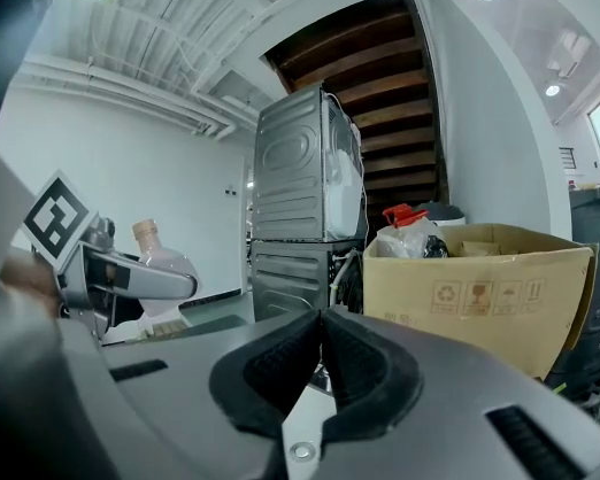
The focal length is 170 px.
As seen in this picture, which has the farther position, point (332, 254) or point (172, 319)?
point (172, 319)

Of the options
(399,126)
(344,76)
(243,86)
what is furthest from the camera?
(243,86)

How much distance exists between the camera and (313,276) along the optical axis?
754mm

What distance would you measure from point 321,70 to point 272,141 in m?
1.023

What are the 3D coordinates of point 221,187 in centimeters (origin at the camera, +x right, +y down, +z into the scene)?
(-110.4, -70.4, 227.0)

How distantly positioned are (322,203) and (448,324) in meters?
0.596

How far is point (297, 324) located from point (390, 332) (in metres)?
0.049

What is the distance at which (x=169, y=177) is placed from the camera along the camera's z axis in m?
1.737

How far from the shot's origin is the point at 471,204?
35.31 inches

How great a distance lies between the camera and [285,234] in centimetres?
83.9

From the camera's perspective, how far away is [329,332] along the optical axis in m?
0.101

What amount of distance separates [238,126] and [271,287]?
6.786 ft

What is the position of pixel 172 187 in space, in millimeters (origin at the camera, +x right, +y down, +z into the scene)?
(-1504, -575, 1779)

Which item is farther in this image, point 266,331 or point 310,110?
point 310,110

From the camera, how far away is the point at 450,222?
873mm

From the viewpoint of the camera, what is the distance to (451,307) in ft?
0.791

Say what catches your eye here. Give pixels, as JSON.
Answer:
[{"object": "bottle", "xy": [160, 264]}]

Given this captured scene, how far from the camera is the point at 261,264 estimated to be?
957 millimetres
